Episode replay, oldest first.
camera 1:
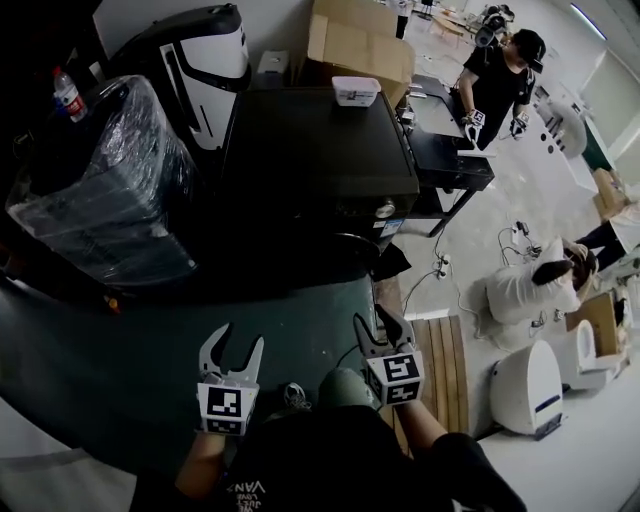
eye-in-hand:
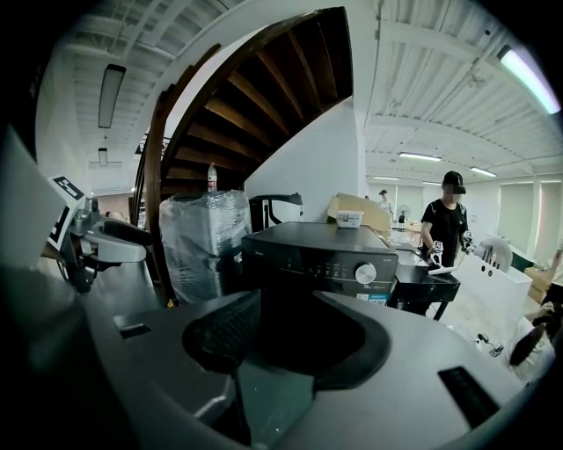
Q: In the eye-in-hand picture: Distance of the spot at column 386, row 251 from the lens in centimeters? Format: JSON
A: {"estimate_cm": 35.0}
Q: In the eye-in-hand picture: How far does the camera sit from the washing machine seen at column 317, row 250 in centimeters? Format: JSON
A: {"estimate_cm": 41.7}
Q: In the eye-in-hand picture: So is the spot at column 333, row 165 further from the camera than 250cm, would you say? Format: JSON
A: {"estimate": false}
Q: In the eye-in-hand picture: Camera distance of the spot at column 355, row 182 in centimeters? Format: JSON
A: {"estimate_cm": 156.5}
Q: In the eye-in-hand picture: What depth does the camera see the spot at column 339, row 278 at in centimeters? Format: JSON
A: {"estimate_cm": 39.7}
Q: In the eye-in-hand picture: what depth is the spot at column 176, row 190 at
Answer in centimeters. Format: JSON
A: {"estimate_cm": 134.8}
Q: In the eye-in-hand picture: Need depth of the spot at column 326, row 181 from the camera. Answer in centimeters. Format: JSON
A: {"estimate_cm": 167.6}
